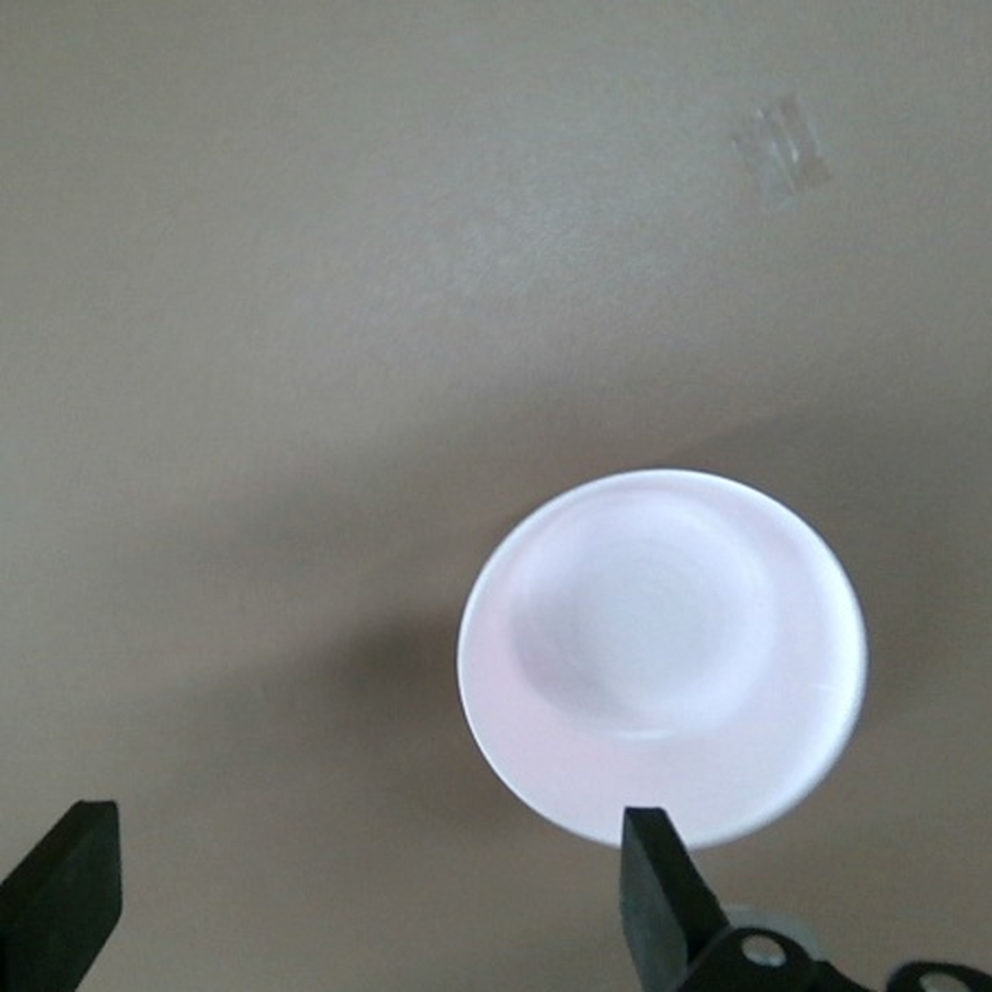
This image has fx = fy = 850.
Operator: How does the arm need to move the fingertips, in the gripper frame, to reach the white bowl at (663, 633)? A rough figure will do.
Robot: The fingertips need to go 9 centimetres to the right, 0 centimetres up and 14 centimetres forward.
